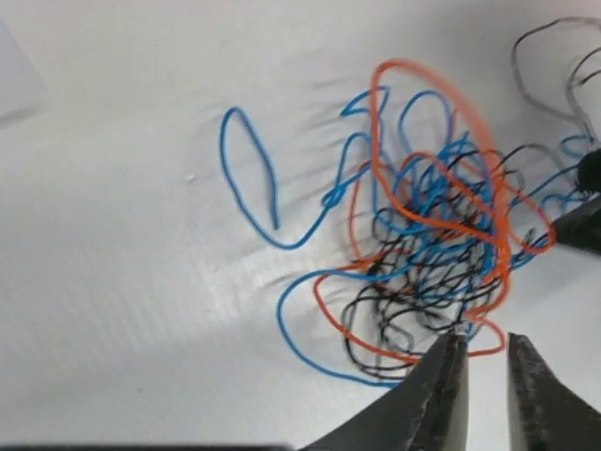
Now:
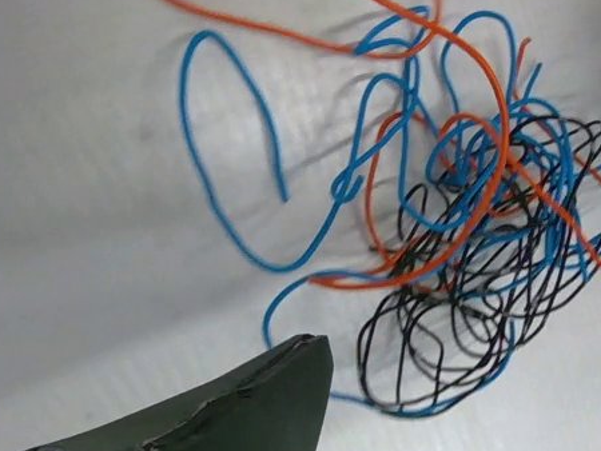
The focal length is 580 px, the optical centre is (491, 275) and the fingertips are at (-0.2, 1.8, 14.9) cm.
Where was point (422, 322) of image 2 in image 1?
[394, 322]
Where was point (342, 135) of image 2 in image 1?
[327, 178]
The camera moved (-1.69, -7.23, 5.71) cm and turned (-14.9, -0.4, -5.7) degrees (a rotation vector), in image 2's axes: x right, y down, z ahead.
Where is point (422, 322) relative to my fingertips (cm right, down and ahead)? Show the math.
In image 1: (394, 322)
Lens distortion: small
Without the rotation = (394, 322) rotated by (14.9, 0.4, 5.7) degrees = (400, 160)
Parallax in y = 160 - 322 = -162 px
Pixels from centre = 160 - 275 = -115 px
Depth = (focal length * move down - pixels from centre * move ahead) / parallax = (580 * (-7.23) - (-115) * 5.71) / (-162) = (-4193.4 - (-656.65)) / (-162) = -3536.75 / (-162) = 21.8 cm
Right of the camera = (x - centre x) * depth / focal length = (422 - 491) * 21.8 / 580 = -2.6 cm
Down from the camera = (y - centre y) * depth / focal length = (322 - 275) * 21.8 / 580 = 1.8 cm
Offset = (right, down, depth) - fingertips = (-2.6, 1.8, 21.8) - (-0.2, 1.8, 14.9) = (-2.4, 0.0, 6.9) cm
Between the fingers? no
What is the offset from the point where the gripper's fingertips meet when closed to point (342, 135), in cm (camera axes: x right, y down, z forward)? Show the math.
In image 1: (327, 178)
Lens distortion: small
Without the rotation = (327, 178) rotated by (14.9, 0.4, 5.7) degrees = (337, -5)
Parallax in y = -5 - 135 = -140 px
Pixels from centre = -5 - 275 = -280 px
Depth = (focal length * move down - pixels from centre * move ahead) / parallax = (580 * (-7.23) - (-280) * 5.71) / (-140) = (-4193.4 - (-1598.8)) / (-140) = -2594.6 / (-140) = 18.5 cm
Right of the camera = (x - centre x) * depth / focal length = (342 - 491) * 18.5 / 580 = -4.8 cm
Down from the camera = (y - centre y) * depth / focal length = (135 - 275) * 18.5 / 580 = -4.5 cm
Offset = (right, down, depth) - fingertips = (-4.8, -4.5, 18.5) - (-0.2, 1.8, 14.9) = (-4.6, -6.3, 3.6) cm
Between the fingers? no
